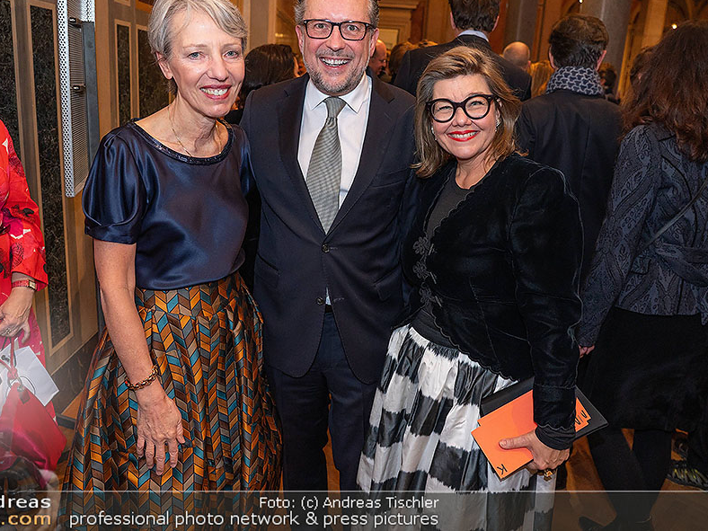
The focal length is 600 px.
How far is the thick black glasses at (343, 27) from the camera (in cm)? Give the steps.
Edge pixels: (302, 25), (375, 28)
Real size ≈ 16.2 cm
Apparent size = √((375 − 302)² + (28 − 25)²) = 73 px
Depth = focal length × real size ÷ apparent size = 600 × 16.2 ÷ 73 = 133.2 cm
